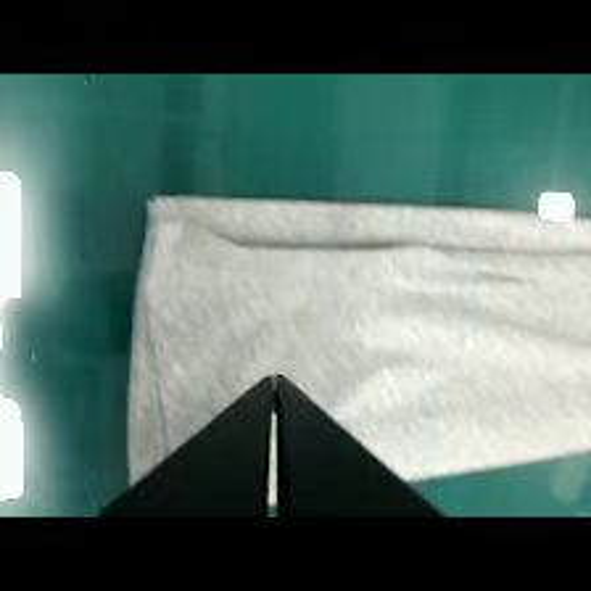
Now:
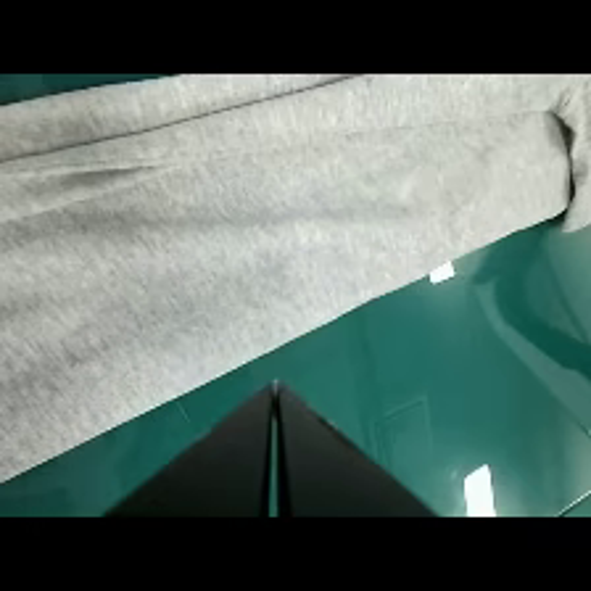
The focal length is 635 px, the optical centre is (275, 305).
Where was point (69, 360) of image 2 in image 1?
[423, 412]
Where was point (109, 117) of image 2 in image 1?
[512, 235]
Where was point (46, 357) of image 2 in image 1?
[407, 404]
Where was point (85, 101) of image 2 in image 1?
[501, 219]
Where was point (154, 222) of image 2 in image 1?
[512, 325]
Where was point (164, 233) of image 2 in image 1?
[517, 336]
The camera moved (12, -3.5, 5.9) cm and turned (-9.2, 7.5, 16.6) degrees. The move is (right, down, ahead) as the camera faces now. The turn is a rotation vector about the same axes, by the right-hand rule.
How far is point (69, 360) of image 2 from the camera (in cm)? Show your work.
Match in image 1: (423, 412)
Lens distortion: small
Corrected for the turn = (423, 412) rotated by (9.2, -7.5, -16.6) degrees = (346, 276)
Shift in x = 346 - 69 = 277 px
Pixels from centre = 346 - 275 = 71 px
Depth = (focal length * move right - pixels from centre * move ahead) / shift = (635 * 12 - 71 * 5.9) / 277 = (7620 - 418.9) / 277 = 7201.1 / 277 = 26.0 cm
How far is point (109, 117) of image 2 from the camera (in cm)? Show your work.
Match in image 1: (512, 235)
Lens distortion: small
Corrected for the turn = (512, 235) rotated by (9.2, -7.5, -16.6) degrees = (385, 81)
Shift in x = 385 - 109 = 276 px
Pixels from centre = 385 - 275 = 110 px
Depth = (focal length * move right - pixels from centre * move ahead) / shift = (635 * 12 - 110 * 5.9) / 276 = (7620 - 649) / 276 = 6971 / 276 = 25.3 cm
